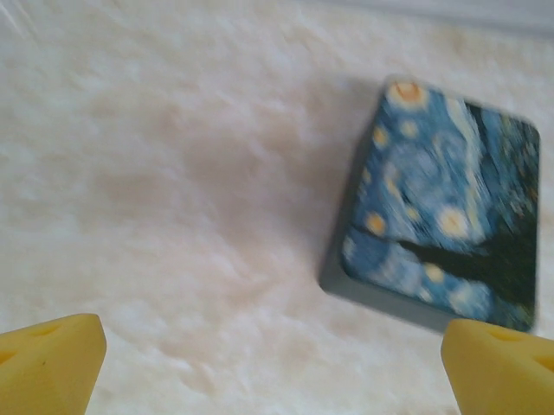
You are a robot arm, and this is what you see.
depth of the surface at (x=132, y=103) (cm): 33.3
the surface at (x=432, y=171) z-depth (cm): 24.2
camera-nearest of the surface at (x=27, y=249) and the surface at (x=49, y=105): surface at (x=27, y=249)
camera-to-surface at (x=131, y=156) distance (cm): 31.1
